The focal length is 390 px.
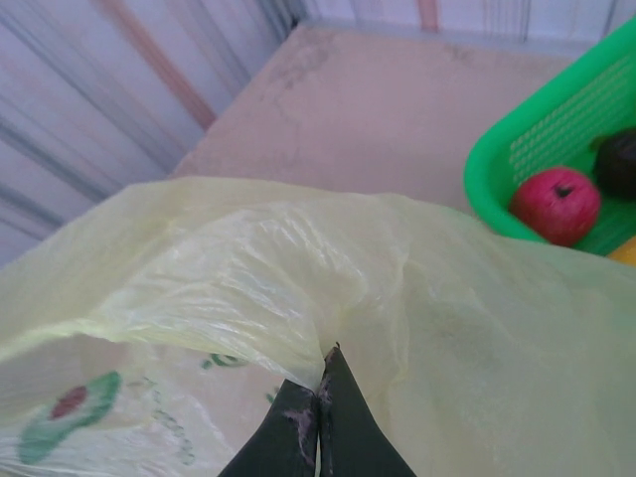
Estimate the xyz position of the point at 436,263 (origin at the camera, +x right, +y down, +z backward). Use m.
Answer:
(0.077, 0.018, -0.248)

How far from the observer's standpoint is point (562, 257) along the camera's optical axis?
0.25 meters

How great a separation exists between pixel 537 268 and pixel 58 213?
65.3 centimetres

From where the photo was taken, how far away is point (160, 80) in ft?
2.09

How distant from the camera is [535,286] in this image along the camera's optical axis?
243 millimetres

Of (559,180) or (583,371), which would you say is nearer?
(583,371)

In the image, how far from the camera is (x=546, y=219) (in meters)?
0.31

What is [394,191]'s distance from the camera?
45.2 centimetres

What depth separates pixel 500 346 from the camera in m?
0.23

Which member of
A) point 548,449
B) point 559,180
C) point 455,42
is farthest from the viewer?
point 455,42

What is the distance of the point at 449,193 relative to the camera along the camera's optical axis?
0.42 m

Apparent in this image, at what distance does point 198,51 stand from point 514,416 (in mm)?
685

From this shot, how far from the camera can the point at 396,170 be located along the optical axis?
0.47 metres

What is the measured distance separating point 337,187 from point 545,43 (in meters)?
0.32

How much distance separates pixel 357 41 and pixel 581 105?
1.241ft

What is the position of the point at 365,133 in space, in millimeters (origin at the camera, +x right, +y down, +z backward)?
(65, -134, -513)

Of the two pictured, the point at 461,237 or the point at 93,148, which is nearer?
the point at 461,237
